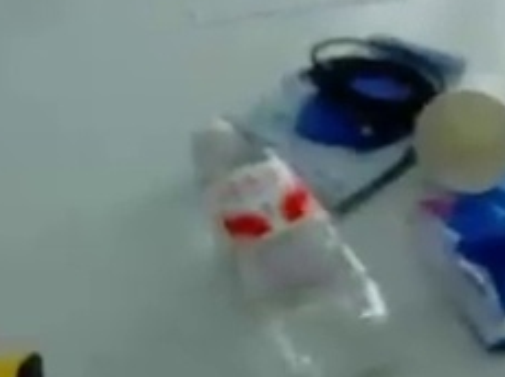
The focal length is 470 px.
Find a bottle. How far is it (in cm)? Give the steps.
Pixel: (326, 318)
Edges: (236, 278), (343, 240)
Size in the image = sqrt((343 - 236)^2 + (278 - 240)^2) = 114 px
Physical size ≈ 5.5 cm
Distance = focal length * physical size / size in the image = 470 * 5.5 / 114 = 22.7 cm
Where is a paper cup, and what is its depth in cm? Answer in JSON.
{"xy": [468, 143], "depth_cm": 28.6}
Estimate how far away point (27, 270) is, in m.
0.25
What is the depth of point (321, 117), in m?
0.35
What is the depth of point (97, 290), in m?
0.24
